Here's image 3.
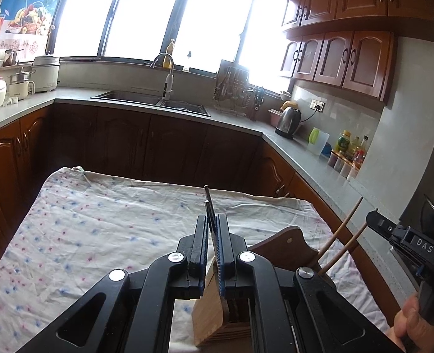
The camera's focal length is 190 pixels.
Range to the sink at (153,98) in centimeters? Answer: 135.6
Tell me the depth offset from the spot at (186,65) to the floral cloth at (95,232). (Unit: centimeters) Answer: -115.2
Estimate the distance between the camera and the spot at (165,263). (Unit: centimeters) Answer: 7.1
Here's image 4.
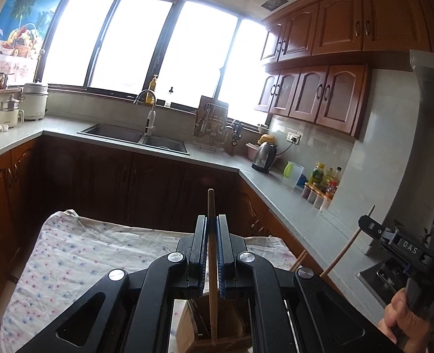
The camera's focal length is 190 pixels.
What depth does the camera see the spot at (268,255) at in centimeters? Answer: 58.6
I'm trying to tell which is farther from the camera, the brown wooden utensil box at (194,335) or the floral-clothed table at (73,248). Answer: floral-clothed table
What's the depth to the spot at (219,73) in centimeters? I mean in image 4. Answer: 173.5
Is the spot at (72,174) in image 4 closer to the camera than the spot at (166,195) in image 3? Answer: nope
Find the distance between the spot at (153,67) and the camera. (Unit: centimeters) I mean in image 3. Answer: 133.7
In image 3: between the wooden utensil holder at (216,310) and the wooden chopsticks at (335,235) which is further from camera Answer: wooden chopsticks
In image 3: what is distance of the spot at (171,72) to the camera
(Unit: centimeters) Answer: 129.7
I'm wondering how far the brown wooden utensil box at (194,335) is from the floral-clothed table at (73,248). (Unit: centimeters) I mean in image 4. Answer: 37.2
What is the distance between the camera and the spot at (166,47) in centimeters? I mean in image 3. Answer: 141.3
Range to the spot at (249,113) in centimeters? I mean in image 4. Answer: 195.4
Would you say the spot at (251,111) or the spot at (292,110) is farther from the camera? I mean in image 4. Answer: spot at (251,111)
